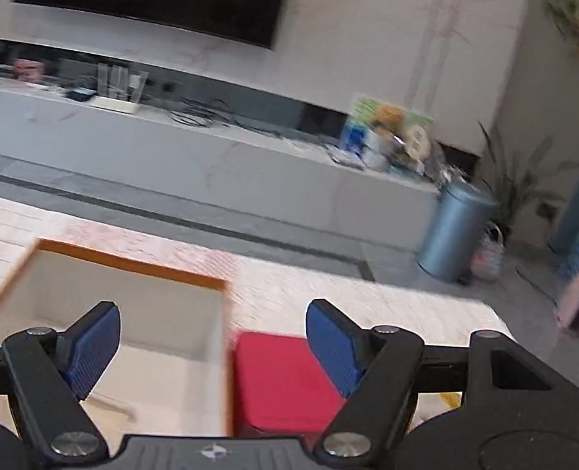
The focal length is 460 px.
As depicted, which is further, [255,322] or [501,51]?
[501,51]

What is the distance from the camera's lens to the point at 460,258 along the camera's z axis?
6.095 ft

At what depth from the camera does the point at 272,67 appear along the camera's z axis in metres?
1.876

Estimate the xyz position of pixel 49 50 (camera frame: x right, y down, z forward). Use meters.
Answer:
(-1.030, -0.808, 1.716)

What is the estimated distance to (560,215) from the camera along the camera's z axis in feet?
7.813

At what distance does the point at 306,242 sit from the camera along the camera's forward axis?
6.000 ft

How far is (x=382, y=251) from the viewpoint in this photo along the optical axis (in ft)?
6.501

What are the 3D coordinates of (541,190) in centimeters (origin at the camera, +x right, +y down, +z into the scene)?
(141.5, -21.7, 230.5)

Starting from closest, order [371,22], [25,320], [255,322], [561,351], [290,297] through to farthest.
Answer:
1. [25,320]
2. [255,322]
3. [290,297]
4. [561,351]
5. [371,22]

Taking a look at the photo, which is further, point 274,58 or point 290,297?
point 274,58

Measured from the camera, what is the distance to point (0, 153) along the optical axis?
1.652 meters

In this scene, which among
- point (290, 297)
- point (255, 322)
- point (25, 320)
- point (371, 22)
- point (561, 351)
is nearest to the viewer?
point (25, 320)

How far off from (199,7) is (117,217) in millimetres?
880

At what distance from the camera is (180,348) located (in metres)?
0.499

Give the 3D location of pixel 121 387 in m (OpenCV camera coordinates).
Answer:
(-0.163, 0.157, 0.427)

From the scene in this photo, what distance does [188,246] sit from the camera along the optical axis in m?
0.730

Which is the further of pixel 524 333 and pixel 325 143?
pixel 325 143

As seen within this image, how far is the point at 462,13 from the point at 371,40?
0.470m

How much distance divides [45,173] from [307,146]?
1096 mm

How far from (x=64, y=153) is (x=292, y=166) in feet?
3.033

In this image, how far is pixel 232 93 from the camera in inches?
75.34

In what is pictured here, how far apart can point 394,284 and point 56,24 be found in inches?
69.62

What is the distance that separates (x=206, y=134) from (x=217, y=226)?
35.8 centimetres
